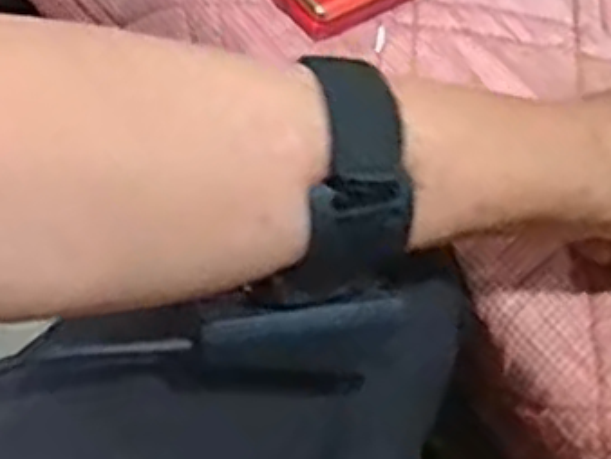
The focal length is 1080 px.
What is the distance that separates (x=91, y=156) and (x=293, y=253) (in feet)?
0.24

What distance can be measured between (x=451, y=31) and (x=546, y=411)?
20.1 cm

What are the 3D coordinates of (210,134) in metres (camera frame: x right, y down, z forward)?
(-0.026, -0.026, 0.300)

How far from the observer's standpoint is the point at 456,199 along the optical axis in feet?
1.10

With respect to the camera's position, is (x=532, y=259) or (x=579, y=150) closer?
(x=579, y=150)

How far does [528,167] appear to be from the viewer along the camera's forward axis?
0.34 m

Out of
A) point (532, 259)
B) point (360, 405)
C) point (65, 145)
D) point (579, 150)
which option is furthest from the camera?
point (532, 259)

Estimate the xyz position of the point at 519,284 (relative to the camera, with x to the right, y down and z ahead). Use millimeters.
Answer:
(90, 23, 456)

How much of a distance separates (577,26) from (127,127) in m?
0.34

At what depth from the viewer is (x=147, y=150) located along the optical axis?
0.29m

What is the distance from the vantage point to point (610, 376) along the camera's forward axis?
1.426 feet

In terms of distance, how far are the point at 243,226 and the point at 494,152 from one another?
85 millimetres

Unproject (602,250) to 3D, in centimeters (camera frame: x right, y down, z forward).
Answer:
(12.6, 0.9, 46.0)

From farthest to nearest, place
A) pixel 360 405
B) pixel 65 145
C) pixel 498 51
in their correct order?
pixel 498 51 > pixel 360 405 > pixel 65 145

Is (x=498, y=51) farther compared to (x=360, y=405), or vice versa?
(x=498, y=51)

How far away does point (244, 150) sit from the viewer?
303 millimetres

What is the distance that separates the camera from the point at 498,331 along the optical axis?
1.482ft

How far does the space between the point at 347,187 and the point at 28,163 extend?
0.308 ft

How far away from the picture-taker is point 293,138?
0.31 m

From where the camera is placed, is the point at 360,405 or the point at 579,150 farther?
the point at 360,405

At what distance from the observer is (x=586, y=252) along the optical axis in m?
0.46

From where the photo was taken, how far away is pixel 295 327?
360 millimetres

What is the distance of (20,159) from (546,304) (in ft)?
0.83
